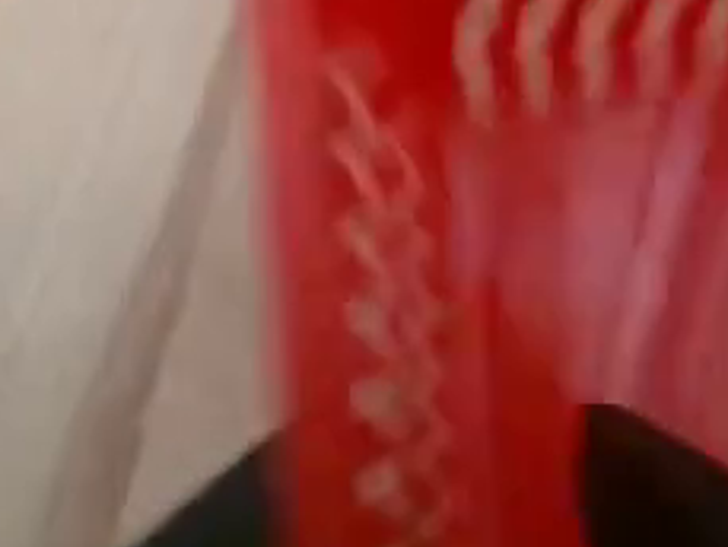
between pixel (58, 246) and pixel (459, 494) which is further from camera
a. pixel (58, 246) b. pixel (459, 494)

a

Estimate how far from the lens pixel (243, 55) is.
a. 95 mm b. 161 mm

b

please estimate depth for pixel (1, 373)
a. 145 mm b. 84 mm c. 49 mm d. 249 mm

a

Compute the depth of pixel (179, 440) in camera coordinates.
a. 64 mm b. 139 mm

b

